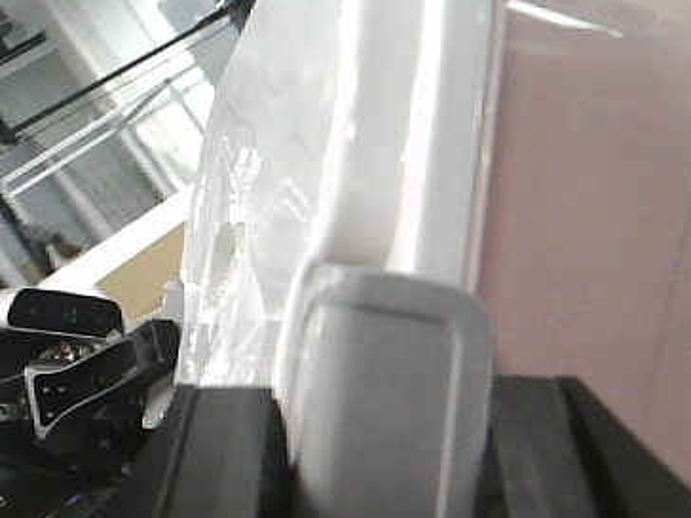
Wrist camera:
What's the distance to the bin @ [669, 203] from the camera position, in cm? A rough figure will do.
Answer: Roughly 14 cm
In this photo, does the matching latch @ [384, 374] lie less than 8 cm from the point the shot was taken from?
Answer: No
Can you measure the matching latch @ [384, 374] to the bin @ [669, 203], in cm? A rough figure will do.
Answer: Roughly 6 cm
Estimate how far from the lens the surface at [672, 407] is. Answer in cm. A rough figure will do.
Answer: Roughly 14 cm
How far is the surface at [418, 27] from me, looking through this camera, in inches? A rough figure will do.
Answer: Roughly 4 in
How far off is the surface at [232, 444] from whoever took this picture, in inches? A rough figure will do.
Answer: Roughly 4 in
